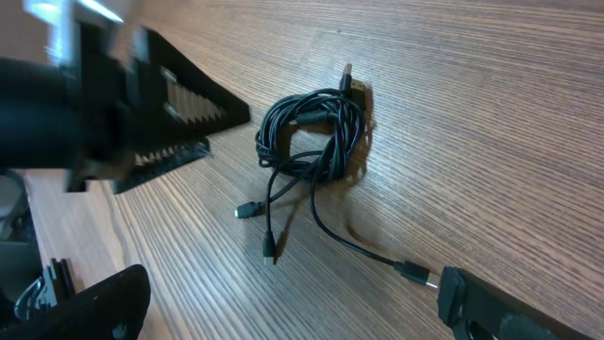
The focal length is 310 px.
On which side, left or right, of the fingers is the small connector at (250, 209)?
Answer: Left.
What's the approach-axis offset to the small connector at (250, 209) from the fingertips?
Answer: 6.7 in.
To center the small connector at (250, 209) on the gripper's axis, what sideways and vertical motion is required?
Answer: Left 1.8 in, down 3.1 in.
